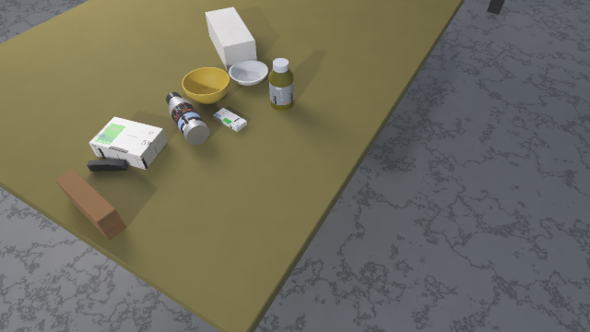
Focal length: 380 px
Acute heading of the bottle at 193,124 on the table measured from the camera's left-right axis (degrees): 57°
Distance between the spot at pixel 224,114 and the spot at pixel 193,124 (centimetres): 8.6 cm
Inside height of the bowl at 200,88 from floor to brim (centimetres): 3.8 cm
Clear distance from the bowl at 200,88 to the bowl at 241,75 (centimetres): 1.6 cm
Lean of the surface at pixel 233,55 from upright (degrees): 0°
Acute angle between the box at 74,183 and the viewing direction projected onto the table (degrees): 49°
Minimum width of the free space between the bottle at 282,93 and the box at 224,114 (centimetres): 6.9 cm
